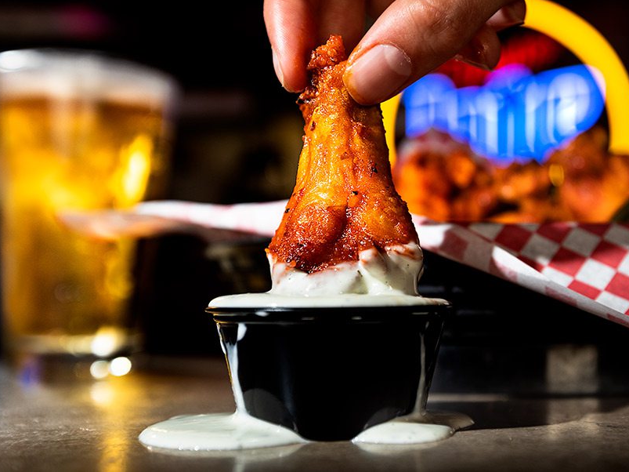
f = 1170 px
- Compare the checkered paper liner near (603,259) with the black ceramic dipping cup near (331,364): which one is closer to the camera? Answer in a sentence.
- For the checkered paper liner near (603,259) versus the black ceramic dipping cup near (331,364), closer to the camera is the black ceramic dipping cup.
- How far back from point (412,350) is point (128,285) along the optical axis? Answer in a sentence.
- The difference in camera distance, point (128,285) minus point (412,350), is 10.0 inches.
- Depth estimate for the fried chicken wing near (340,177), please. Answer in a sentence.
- The distance from the camera to the fried chicken wing near (340,177) is 13.9 inches.
